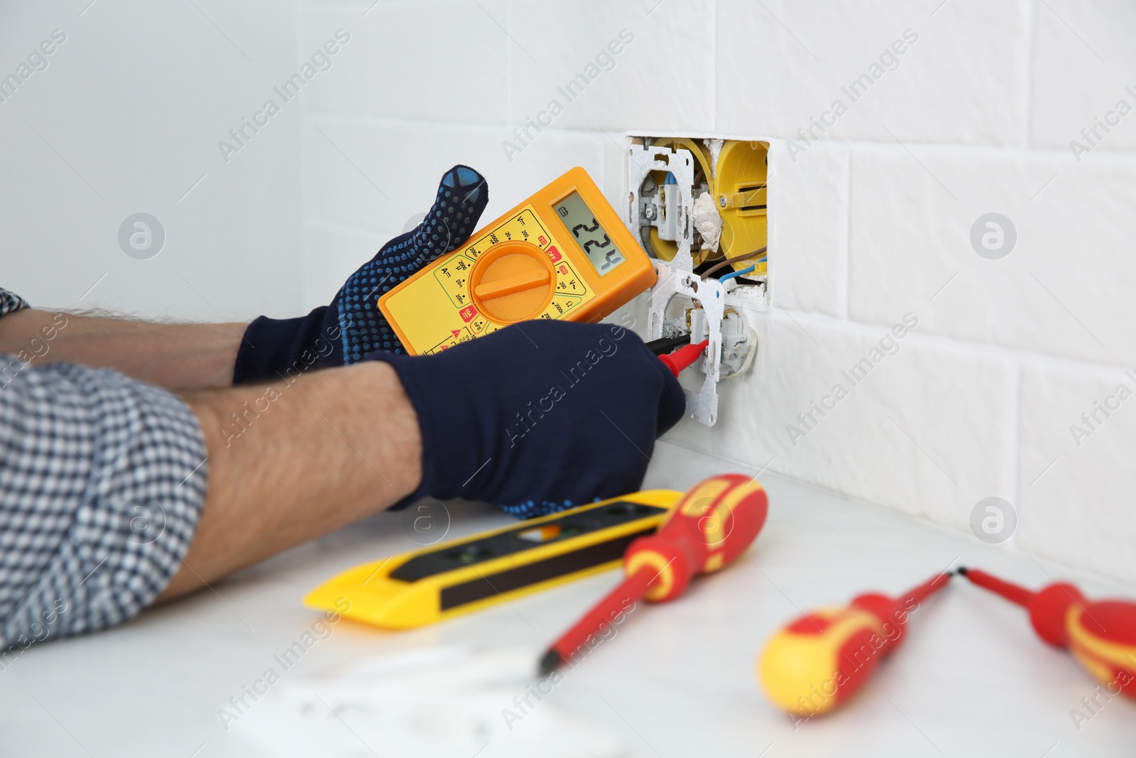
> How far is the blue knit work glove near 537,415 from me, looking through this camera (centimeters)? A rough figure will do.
69
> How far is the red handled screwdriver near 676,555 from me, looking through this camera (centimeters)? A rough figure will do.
62
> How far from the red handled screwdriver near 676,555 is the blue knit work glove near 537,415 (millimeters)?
110
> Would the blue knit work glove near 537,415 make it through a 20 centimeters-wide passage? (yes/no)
yes
